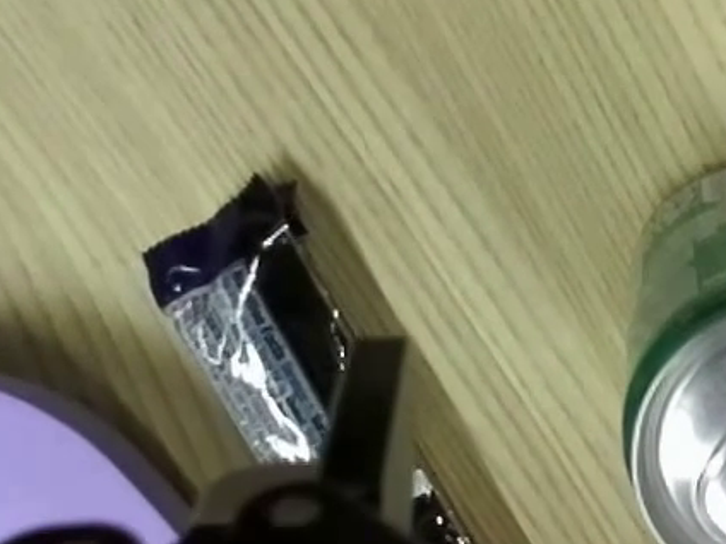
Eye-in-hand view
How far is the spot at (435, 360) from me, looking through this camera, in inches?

12.5 inches

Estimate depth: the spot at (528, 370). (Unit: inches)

12.3 inches

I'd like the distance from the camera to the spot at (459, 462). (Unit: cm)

32.4 centimetres

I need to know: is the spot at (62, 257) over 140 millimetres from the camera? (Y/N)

Y

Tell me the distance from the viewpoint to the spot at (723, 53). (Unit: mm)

278 millimetres

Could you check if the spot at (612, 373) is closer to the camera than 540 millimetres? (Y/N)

Y

